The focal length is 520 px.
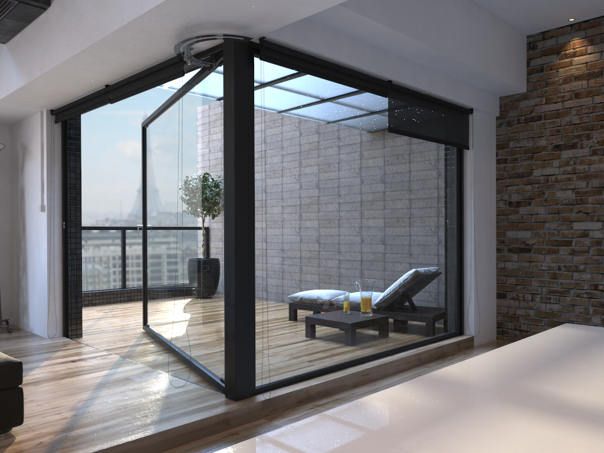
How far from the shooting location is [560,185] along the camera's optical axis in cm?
463

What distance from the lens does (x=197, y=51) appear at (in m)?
3.19

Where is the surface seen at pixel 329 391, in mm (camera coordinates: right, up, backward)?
(176, -1008, -3349)

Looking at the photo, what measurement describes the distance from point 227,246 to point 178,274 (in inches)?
49.3

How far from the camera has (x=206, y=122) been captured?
11.3ft

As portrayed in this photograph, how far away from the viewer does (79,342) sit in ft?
14.8

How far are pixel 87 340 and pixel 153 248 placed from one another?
103 cm

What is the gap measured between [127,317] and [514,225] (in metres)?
4.29

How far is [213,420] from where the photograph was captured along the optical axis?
2711 millimetres

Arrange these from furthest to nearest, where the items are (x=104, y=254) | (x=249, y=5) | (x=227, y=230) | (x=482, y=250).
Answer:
(x=104, y=254)
(x=482, y=250)
(x=227, y=230)
(x=249, y=5)

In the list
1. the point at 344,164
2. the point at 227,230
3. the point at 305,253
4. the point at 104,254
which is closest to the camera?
the point at 227,230

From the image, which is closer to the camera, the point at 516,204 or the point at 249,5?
the point at 249,5

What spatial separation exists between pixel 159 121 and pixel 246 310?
2.35m

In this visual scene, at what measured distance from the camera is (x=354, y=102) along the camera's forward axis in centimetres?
373

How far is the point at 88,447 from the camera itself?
7.58 ft

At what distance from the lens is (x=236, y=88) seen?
293 centimetres

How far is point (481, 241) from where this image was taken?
4835mm

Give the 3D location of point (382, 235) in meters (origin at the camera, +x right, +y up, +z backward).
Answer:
(0.61, 0.00, -3.97)

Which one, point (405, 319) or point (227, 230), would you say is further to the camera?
point (405, 319)

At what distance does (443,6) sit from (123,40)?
2.25m

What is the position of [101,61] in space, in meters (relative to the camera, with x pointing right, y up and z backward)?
(-1.29, 1.11, -3.35)

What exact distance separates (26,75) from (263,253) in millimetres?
2338
